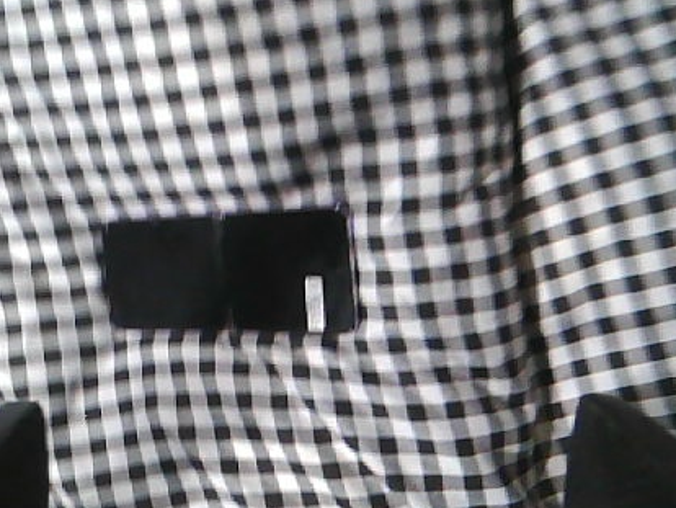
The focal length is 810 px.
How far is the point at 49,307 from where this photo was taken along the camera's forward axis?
505mm

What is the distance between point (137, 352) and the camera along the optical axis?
1.670 ft

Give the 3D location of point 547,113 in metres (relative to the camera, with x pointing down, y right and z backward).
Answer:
(-0.080, 0.119, -0.464)

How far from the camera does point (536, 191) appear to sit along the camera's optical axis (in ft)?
1.545

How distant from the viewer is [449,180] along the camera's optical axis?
436mm

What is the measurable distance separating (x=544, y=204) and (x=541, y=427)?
134 millimetres

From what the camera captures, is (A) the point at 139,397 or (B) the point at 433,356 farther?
(A) the point at 139,397

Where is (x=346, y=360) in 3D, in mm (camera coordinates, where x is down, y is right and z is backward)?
(61, 5, -460)

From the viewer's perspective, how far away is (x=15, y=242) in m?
0.504

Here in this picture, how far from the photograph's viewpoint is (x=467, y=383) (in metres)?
0.450

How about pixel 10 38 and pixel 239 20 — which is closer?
pixel 239 20

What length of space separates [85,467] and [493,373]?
0.830 feet

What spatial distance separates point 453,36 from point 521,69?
0.060m

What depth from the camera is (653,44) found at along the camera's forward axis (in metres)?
0.458

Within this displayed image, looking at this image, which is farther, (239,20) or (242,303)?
(242,303)

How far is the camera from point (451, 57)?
42.8 cm

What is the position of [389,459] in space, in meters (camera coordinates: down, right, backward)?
(0.115, 0.029, -0.450)

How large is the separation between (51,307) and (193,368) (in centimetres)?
10.1

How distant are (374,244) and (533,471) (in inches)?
6.48

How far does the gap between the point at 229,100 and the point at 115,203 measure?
0.109m

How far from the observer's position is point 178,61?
17.78 inches
